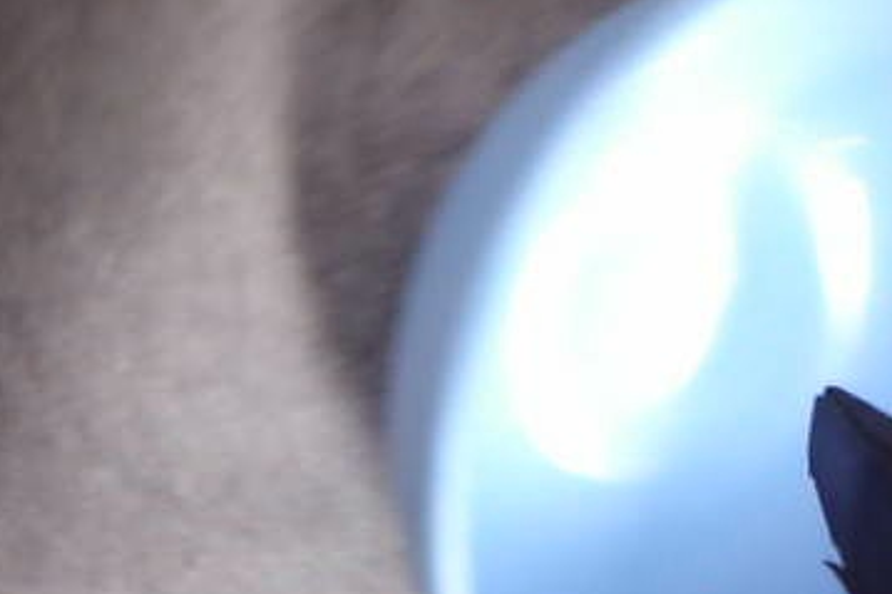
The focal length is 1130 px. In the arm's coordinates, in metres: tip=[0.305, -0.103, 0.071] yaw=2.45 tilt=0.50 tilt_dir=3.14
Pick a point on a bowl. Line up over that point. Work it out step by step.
Bowl: at (803, 354)
Going straight down, the gripper lands at: (267, 332)
Offset right in the picture: about 0.097 m
Offset up in the picture: about -0.011 m
Picture right, in the arm's axes = (cos(yaw), sin(yaw)) = (cos(2.45), sin(2.45)) = (-0.770, 0.638)
Picture up, in the arm's axes = (-sin(yaw), cos(yaw)) = (-0.638, -0.770)
Move = offset right * picture right + offset up * picture up = 0.097 * (-0.770, 0.638) + (-0.011) * (-0.638, -0.770) = (-0.068, 0.070) m
Target = tip + move = (0.305, -0.103) + (-0.068, 0.070) = (0.237, -0.033) m
Distance to move = sqrt((-0.068)^2 + 0.070^2) = 0.098 m
Lined up before moving (within 0.02 m)? 0.098 >= 0.02, so no
